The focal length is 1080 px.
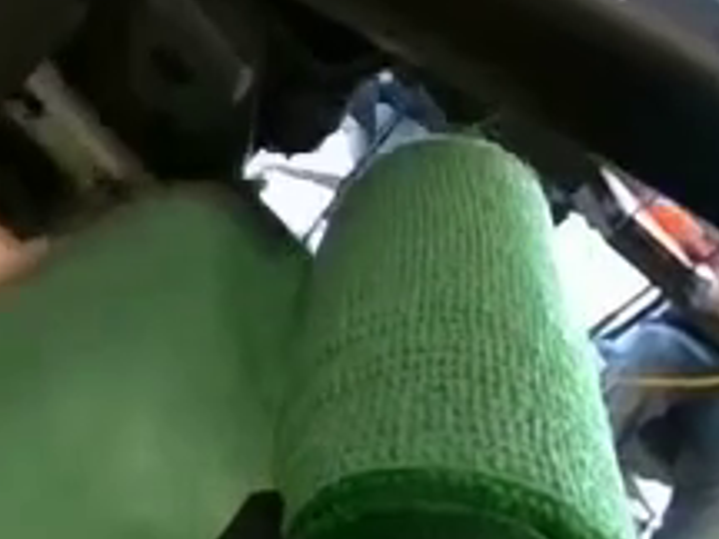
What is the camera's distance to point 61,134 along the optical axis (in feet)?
0.61

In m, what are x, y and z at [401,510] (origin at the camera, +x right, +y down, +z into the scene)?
(0.003, 0.020, 0.087)

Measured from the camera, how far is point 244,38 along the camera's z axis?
18.1 cm

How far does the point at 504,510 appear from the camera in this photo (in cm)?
8.6

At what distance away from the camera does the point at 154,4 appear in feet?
0.58

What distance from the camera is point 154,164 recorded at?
188 millimetres

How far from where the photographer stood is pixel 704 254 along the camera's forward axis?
2.36m

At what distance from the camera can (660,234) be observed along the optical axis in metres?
2.30

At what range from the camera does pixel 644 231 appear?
7.488 feet

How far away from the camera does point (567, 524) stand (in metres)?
0.09
